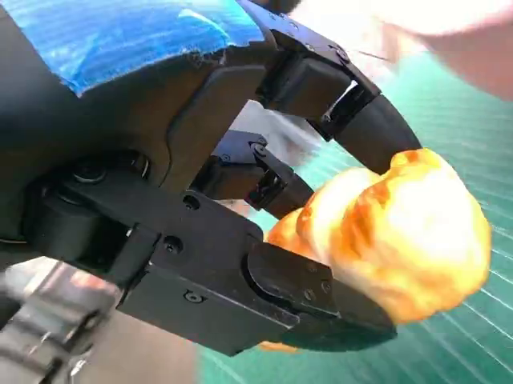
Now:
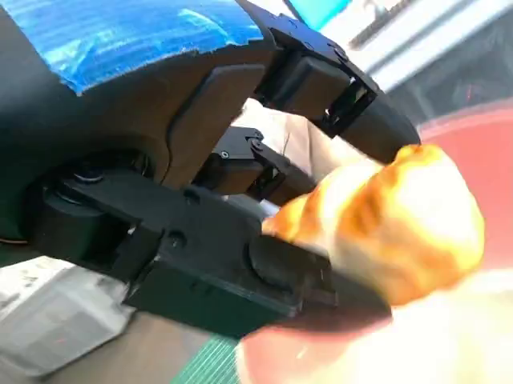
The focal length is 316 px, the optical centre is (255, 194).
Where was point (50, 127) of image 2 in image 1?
on the gripper
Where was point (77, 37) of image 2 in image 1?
moved
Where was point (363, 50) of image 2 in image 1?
out of view
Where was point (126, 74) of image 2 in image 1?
on the gripper
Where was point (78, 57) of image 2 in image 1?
moved
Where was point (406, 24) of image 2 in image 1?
out of view
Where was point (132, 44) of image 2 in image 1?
moved
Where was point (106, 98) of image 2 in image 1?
on the gripper
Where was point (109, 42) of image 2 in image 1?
moved
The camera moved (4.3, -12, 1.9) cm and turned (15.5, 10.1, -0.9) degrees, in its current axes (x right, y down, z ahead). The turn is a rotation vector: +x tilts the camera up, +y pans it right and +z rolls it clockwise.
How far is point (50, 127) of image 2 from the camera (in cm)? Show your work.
Same point in image 1: it moves with the camera, so can't triangulate
Depth by eye ≈ 5.2 cm
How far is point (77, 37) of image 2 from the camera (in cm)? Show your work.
Same point in image 1: it moved, so can't triangulate
Depth by eye ≈ 5.2 cm
